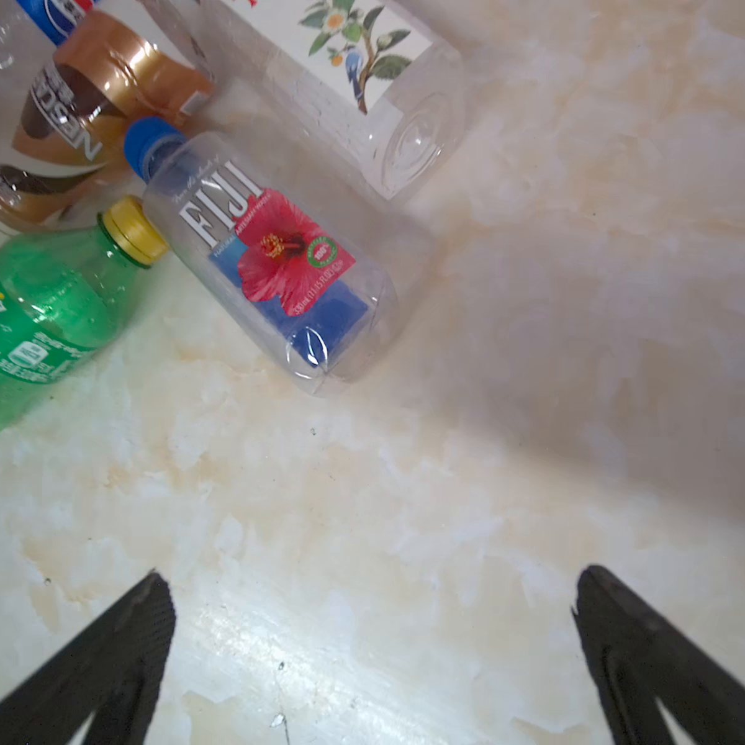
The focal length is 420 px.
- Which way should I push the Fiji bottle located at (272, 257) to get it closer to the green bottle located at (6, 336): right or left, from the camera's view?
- left
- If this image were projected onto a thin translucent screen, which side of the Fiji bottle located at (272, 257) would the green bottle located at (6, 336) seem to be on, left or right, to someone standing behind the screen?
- right
